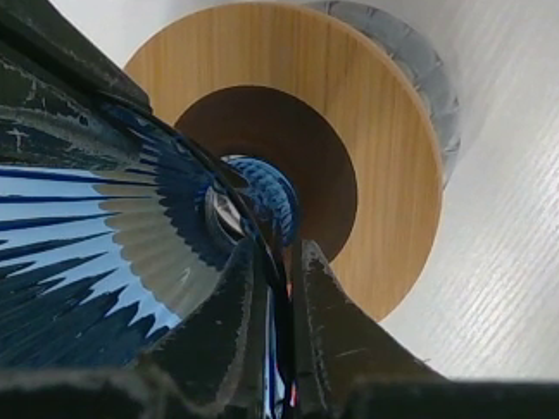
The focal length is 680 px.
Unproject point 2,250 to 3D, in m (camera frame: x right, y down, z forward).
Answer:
(-0.072, 0.011, 0.176)

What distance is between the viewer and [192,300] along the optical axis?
0.199 m

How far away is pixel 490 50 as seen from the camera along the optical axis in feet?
0.929

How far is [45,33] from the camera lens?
0.363 ft

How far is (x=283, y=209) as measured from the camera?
203mm

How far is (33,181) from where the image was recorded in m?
0.174

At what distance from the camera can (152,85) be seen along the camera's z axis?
223 mm

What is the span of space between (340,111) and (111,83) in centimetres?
9.1

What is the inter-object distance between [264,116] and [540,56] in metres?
0.136

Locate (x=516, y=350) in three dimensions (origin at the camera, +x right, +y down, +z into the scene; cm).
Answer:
(11.3, 6.7, 32.4)

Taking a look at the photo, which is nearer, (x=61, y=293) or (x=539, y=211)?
(x=61, y=293)

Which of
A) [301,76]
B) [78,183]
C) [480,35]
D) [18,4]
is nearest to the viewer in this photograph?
[18,4]

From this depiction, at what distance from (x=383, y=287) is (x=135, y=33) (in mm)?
194

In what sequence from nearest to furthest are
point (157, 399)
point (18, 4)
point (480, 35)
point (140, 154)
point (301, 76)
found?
point (157, 399), point (18, 4), point (140, 154), point (301, 76), point (480, 35)

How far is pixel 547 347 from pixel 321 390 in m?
0.280

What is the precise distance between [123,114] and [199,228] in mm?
67

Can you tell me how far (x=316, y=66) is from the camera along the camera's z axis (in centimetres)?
20.3

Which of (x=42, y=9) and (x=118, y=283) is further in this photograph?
(x=118, y=283)

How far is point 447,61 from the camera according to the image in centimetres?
29.0

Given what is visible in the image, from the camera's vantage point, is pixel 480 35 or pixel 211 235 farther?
pixel 480 35

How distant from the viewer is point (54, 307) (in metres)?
0.182

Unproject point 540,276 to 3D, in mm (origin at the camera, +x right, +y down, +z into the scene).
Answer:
(119, 31, 308)

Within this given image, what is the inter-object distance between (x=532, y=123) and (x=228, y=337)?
0.771 ft
